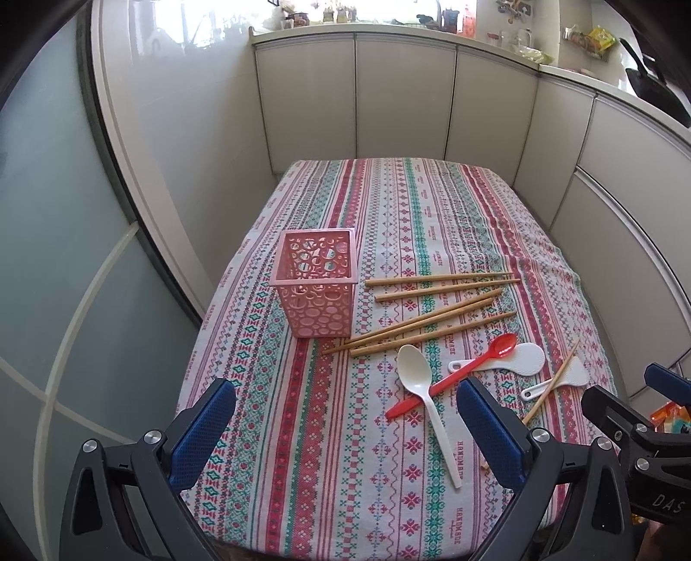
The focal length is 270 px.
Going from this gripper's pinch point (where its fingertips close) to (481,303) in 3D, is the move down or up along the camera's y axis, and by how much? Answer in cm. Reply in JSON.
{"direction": "up", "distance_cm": 3.4}

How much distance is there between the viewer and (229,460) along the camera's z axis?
0.218 m

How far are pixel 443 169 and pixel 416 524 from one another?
73.3 cm

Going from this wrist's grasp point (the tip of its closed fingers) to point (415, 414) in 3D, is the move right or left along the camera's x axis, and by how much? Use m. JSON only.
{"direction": "right", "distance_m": 0.071}

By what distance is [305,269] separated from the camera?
31.3 cm

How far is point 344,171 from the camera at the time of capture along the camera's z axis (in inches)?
23.44

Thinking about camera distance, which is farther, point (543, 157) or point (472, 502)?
point (543, 157)

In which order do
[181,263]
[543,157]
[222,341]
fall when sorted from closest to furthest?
[222,341]
[181,263]
[543,157]

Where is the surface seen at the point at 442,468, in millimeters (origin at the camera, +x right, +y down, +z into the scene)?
(95, 164, 215)

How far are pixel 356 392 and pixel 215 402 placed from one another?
0.200 meters

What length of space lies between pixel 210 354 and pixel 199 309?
19.4 cm

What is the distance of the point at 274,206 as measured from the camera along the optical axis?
50.0cm

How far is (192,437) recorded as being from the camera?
0.068 m

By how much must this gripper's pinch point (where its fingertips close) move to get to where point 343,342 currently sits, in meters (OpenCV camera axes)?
(-0.004, 0.011, 0.177)

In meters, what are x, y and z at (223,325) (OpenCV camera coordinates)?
(-0.161, 0.029, 0.320)

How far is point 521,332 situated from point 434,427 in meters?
0.188

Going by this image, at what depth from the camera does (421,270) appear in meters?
0.376

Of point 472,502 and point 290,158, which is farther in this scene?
point 290,158

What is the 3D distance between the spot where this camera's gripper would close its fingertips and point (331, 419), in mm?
148

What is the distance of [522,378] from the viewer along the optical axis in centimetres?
26.8

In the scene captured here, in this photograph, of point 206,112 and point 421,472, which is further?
point 206,112

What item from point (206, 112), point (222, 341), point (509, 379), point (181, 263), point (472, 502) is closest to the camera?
point (472, 502)

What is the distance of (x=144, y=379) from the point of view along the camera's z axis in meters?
0.311

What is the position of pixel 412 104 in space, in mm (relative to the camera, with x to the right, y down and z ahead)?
(271, -824, 854)

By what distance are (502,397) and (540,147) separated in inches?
45.76

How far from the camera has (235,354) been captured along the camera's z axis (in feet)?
0.969

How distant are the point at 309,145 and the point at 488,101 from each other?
0.833 meters
